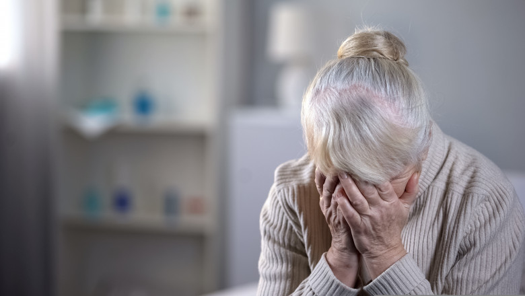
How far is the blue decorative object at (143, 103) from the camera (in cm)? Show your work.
Endpoints: (143, 90), (143, 116)
Physical size ≈ 12.4 cm
Size in the image = 116 − 90 = 26 px
Focal length ≈ 1250 px
Distance from the camera = focal length × physical size / size in the image = 1250 × 12.4 / 26 = 596.2 cm
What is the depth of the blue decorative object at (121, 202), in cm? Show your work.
Endpoints: (122, 187), (122, 213)
Physical size ≈ 12.3 cm
Size in the image = 213 − 187 = 26 px
Distance from the camera = focal length × physical size / size in the image = 1250 × 12.3 / 26 = 591.3 cm
